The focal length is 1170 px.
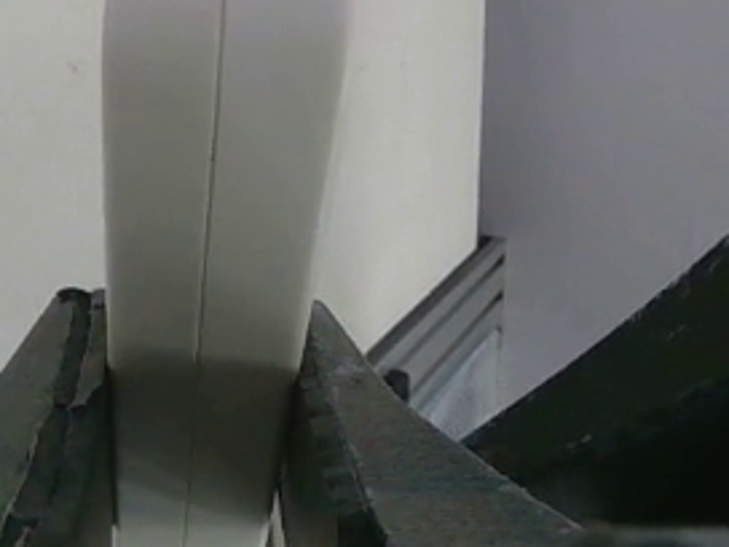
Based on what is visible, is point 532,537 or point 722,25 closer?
point 532,537

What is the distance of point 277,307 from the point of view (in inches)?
4.34

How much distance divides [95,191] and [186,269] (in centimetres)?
32.1

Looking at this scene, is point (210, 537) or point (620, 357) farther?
point (620, 357)

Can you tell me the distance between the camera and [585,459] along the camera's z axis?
186mm

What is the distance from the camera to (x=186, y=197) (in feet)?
0.324

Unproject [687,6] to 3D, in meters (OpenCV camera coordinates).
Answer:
(0.214, -0.179, 0.775)

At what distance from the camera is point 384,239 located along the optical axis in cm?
67.4

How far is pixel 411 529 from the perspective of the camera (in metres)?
0.076

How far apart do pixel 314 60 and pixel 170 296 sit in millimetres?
30

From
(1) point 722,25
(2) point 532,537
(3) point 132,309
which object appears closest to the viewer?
(2) point 532,537

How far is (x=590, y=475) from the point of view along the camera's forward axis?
0.189 m

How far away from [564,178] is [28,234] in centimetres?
54.4

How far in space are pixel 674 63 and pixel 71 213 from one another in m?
0.518

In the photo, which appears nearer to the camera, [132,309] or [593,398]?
[132,309]

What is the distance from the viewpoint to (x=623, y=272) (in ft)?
2.856

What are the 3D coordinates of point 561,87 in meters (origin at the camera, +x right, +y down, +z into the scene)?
(0.139, -0.135, 0.830)

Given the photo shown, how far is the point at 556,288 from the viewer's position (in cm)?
89.7

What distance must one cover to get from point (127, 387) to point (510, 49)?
29.51 inches

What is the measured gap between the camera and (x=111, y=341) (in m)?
0.112

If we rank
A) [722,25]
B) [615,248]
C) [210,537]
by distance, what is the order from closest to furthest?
[210,537] < [722,25] < [615,248]

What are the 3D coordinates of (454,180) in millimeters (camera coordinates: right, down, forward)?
(58, -63, 774)
